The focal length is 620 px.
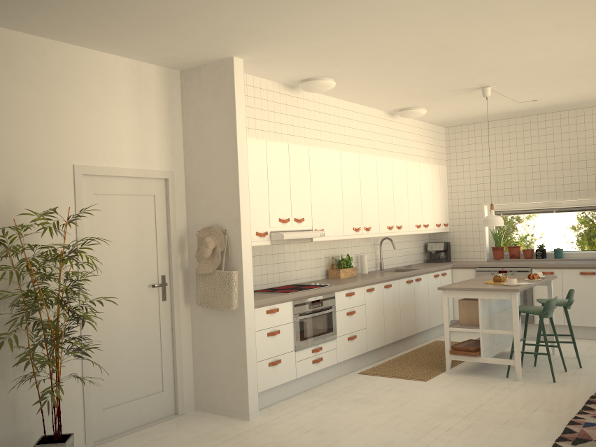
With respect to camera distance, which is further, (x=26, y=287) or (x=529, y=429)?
(x=529, y=429)

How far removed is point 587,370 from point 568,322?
19.0 inches

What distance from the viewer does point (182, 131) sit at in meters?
5.29

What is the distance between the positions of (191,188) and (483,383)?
126 inches

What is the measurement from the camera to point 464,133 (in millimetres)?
8960

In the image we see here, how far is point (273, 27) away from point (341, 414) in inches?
119

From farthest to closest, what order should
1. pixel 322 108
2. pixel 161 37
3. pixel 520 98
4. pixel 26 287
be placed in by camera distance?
pixel 520 98
pixel 322 108
pixel 161 37
pixel 26 287

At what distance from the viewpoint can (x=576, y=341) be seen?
24.7 feet

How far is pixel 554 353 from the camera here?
679 cm

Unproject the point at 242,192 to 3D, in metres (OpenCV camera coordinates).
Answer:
(-0.45, -0.25, 4.96)

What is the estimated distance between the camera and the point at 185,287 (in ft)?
17.2

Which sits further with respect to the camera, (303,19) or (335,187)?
(335,187)

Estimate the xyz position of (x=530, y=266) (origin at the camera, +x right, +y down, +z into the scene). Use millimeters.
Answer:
(2948, 541, 7888)

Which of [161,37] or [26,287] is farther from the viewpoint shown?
[161,37]

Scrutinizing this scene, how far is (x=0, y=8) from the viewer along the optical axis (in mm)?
3703

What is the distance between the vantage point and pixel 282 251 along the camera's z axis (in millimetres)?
6358

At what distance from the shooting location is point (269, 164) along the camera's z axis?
5710mm

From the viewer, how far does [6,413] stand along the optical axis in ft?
12.9

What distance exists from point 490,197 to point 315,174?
353 cm

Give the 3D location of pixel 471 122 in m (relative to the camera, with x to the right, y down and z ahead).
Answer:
(2.44, -1.42, 8.74)

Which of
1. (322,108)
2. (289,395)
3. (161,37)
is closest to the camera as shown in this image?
(161,37)

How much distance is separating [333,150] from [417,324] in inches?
97.7

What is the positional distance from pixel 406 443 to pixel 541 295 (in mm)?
4326
